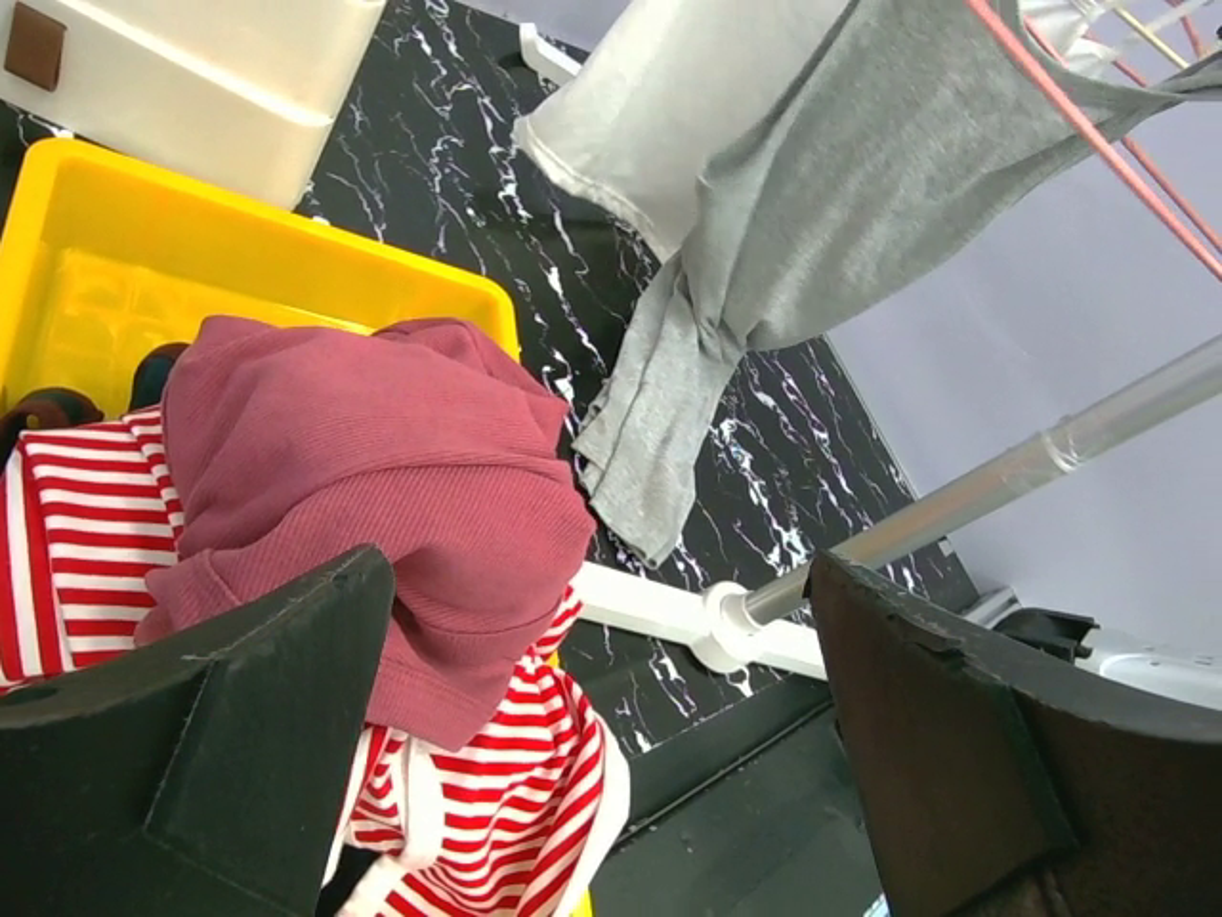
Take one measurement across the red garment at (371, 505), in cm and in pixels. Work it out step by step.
Real size ≈ 14.4 cm
Endpoints: (166, 435), (571, 575)
Size in pixels = √((571 - 166)² + (575 - 435)²) = 429 px
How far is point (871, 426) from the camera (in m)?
0.83
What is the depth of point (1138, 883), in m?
0.06
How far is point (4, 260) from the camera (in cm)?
29.9
